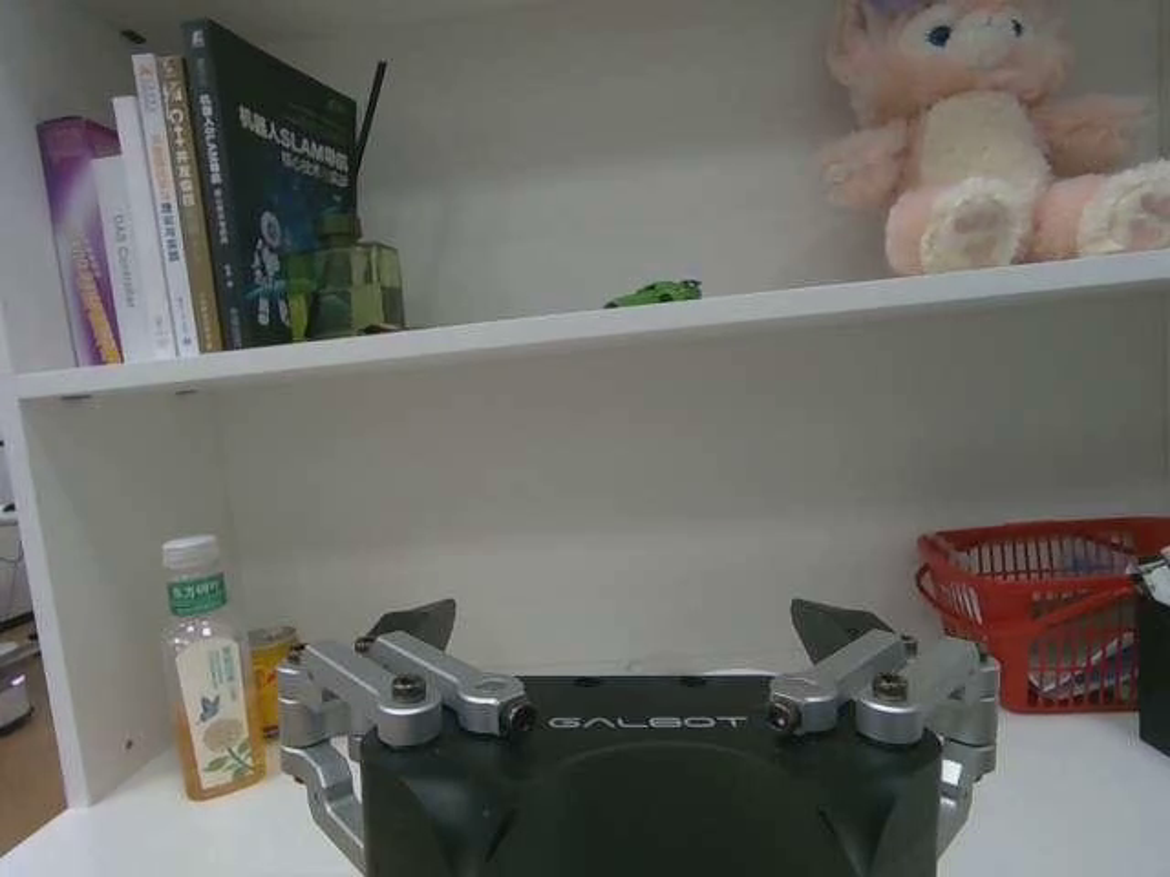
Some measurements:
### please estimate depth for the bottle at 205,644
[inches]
21.9 inches

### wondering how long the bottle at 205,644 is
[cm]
20.7 centimeters

